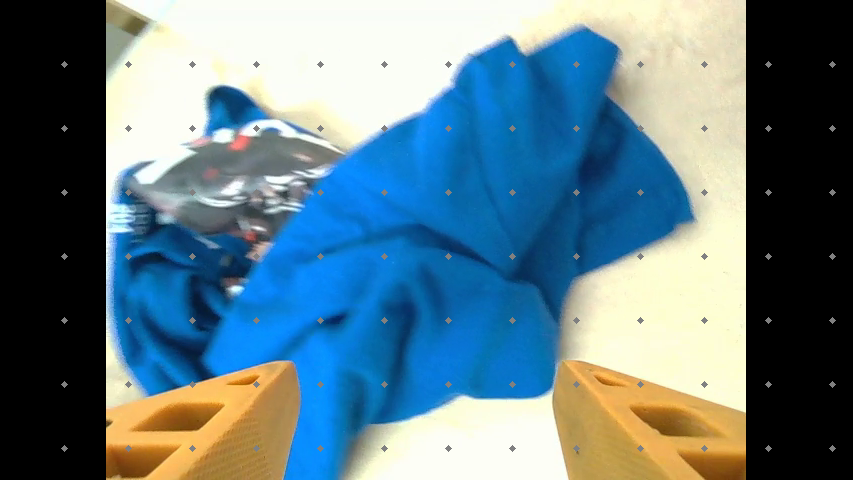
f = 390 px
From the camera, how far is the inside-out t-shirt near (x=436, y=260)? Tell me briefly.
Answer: Roughly 175 mm.
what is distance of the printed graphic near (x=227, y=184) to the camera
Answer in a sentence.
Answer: I'd say 244 mm.
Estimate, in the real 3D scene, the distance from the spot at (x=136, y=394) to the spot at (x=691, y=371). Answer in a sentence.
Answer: I get 496 mm.
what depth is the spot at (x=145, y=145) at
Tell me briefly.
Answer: 498 mm from the camera.
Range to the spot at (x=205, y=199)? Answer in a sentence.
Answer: The depth is 248 mm.
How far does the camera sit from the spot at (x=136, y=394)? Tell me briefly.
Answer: 412 mm from the camera.
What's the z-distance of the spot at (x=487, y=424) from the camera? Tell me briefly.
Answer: 193 mm from the camera.
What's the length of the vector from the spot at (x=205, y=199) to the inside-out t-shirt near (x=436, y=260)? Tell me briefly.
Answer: Straight line: 165 mm.
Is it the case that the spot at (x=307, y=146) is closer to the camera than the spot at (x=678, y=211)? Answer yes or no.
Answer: no
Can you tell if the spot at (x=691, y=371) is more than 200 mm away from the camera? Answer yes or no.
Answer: no
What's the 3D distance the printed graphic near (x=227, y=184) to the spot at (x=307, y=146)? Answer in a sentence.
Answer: The distance is about 57 mm.
